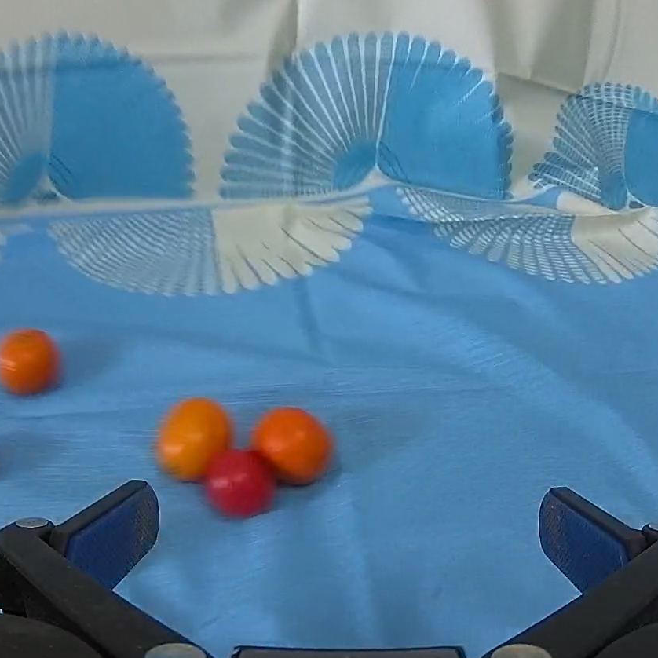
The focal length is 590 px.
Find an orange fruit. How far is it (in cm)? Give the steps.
Pixel: (196, 428)
Edges: (163, 468), (221, 406)
Apparent size = sqrt((221 - 163)^2 + (468 - 406)^2) = 85 px
Physical size: about 3.9 cm
Depth = focal length * physical size / apparent size = 590 * 3.9 / 85 = 27.1 cm
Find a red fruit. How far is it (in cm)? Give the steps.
Pixel: (239, 477)
Edges: (204, 484), (274, 484)
Apparent size = 274 - 204 = 70 px
Physical size: about 3.0 cm
Depth = focal length * physical size / apparent size = 590 * 3.0 / 70 = 25.3 cm
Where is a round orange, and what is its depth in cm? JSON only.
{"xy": [26, 360], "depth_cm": 28.3}
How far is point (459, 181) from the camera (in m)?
0.510
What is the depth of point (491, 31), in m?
0.453
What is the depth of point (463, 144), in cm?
49.5
